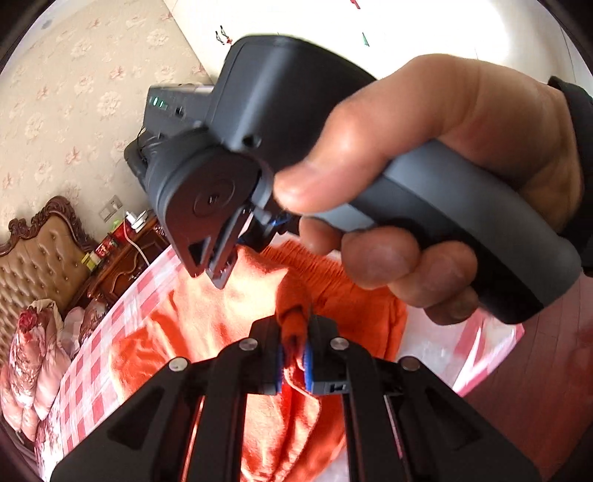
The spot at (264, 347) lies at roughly 8.6 centimeters from the camera.
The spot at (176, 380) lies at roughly 6.1 centimeters from the camera.
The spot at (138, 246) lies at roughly 90.7 centimeters from the camera.
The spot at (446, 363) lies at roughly 10.6 centimeters from the camera.
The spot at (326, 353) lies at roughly 8.1 centimeters from the camera.
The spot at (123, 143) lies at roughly 103.8 centimeters from the camera.
